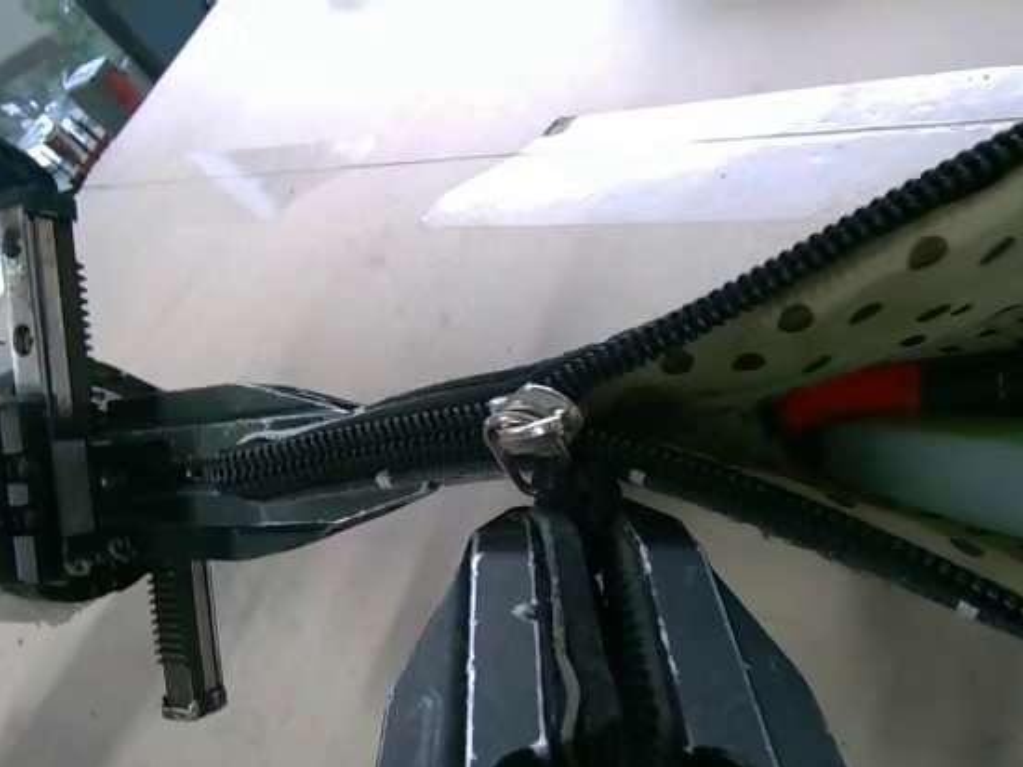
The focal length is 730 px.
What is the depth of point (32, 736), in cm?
28.2
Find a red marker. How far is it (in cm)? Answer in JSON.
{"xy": [850, 399], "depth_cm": 11.0}
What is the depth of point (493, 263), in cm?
26.7
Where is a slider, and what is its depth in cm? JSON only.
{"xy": [531, 425], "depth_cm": 8.4}
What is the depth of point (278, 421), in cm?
14.2
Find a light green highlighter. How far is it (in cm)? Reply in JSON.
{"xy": [968, 468], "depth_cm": 10.4}
